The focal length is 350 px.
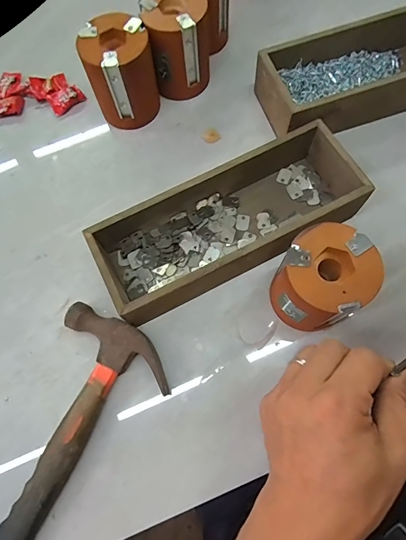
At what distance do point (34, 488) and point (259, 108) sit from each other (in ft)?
1.631

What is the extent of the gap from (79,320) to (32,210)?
168 mm

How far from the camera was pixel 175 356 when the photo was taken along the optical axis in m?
0.372

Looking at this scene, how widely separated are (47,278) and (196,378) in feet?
0.678

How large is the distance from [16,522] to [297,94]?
0.553 meters

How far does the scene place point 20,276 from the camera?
0.409m

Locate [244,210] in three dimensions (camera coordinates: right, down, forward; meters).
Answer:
(0.048, -0.071, 0.416)

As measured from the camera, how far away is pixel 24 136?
47.5 centimetres

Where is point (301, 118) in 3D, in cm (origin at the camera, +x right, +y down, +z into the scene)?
(11.2, -17.2, 40.2)

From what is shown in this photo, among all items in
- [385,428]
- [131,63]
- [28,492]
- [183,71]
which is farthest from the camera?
[183,71]

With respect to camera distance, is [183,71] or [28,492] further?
[183,71]

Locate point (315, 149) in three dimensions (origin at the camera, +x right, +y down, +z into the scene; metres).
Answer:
(0.130, -0.139, 0.408)

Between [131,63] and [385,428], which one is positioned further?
[131,63]

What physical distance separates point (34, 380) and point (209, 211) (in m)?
0.265

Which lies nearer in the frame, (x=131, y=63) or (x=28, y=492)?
(x=28, y=492)

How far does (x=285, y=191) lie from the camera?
1.383 feet

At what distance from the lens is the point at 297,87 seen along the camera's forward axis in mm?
452

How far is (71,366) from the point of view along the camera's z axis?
1.253ft

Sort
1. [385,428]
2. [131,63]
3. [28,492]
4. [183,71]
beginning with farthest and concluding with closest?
[183,71] > [131,63] > [28,492] > [385,428]

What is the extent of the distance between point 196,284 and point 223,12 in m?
0.386

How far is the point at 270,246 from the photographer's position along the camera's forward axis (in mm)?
341

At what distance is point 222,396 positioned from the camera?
0.358 m

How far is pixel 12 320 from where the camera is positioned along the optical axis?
391 mm
